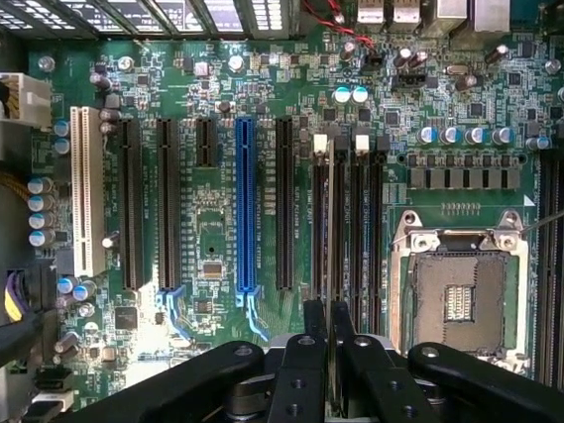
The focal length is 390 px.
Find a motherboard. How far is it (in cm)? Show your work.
Position in the image: (240, 180)
Endpoints: (36, 226), (540, 199)
Size in the image = √((540 − 36)² + (226 − 199)²) = 505 px
Physical size ≈ 26.8 cm
Depth = focal length × physical size ÷ size in the image = 390 × 26.8 ÷ 505 = 20.7 cm
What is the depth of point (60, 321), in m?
0.211
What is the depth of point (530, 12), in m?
0.202
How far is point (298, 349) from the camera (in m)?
0.104
